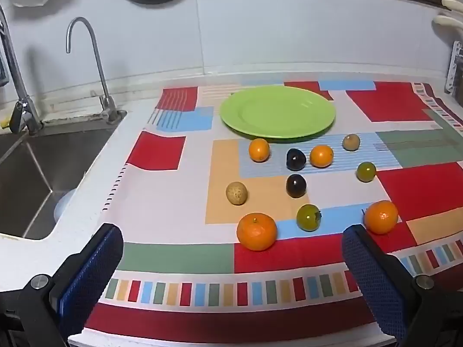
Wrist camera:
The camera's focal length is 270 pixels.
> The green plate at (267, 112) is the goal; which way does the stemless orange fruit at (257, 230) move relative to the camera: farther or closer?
Farther.
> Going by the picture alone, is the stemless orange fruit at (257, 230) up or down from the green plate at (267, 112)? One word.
Down.
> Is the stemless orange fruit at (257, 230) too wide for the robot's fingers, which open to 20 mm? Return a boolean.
True
